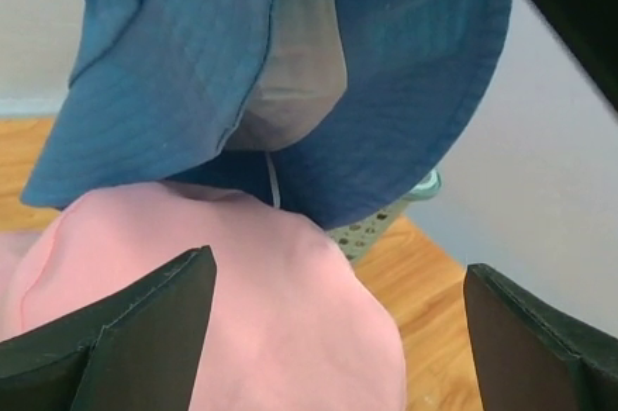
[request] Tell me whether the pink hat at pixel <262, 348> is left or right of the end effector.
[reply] left
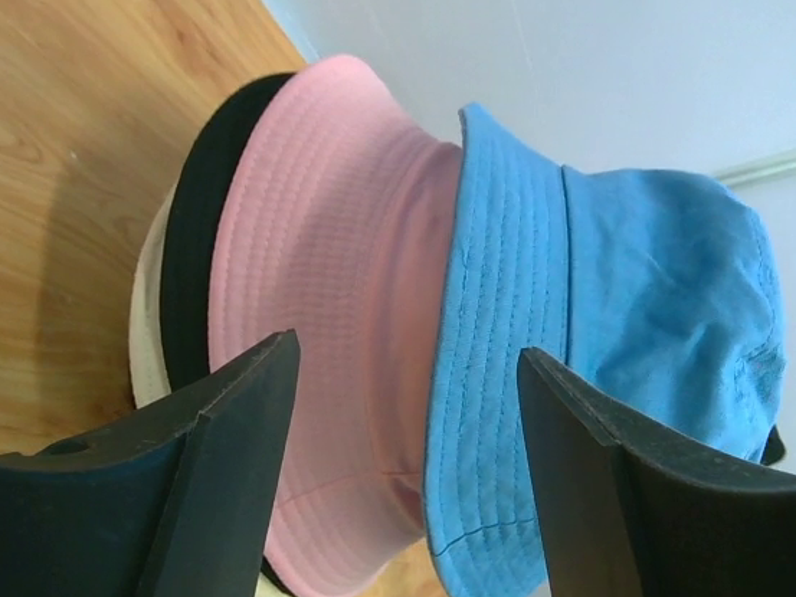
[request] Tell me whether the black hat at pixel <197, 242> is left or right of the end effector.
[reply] left
